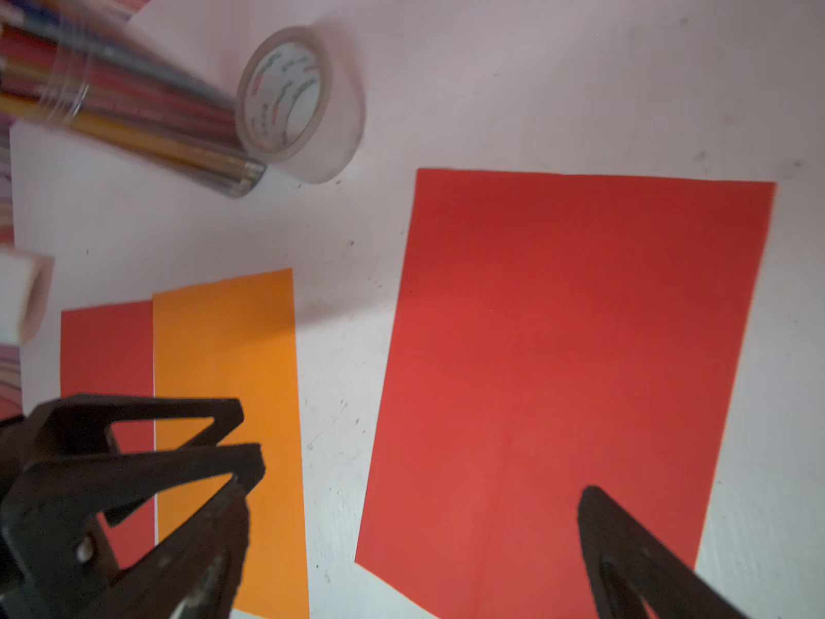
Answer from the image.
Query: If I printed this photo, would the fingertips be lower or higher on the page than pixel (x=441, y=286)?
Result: Lower.
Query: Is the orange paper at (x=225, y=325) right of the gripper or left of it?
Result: Left.
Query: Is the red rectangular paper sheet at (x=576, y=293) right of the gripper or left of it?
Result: Right.
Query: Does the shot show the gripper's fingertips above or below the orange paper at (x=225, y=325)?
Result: Below.
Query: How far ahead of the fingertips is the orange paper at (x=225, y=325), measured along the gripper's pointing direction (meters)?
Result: 0.241 meters.
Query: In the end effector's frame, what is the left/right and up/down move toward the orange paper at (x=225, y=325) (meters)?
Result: Left by 0.198 meters, down by 0.082 meters.
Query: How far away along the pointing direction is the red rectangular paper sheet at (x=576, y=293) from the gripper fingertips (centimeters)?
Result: 14.2 centimeters.
